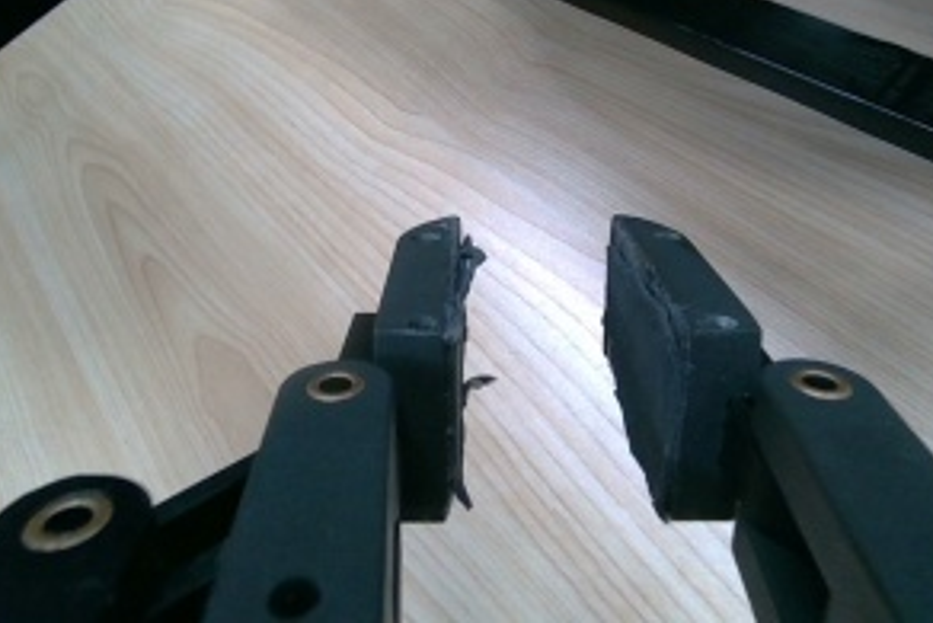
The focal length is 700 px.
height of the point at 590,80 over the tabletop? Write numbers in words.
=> Zero centimetres
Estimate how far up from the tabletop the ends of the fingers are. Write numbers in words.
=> Eleven centimetres
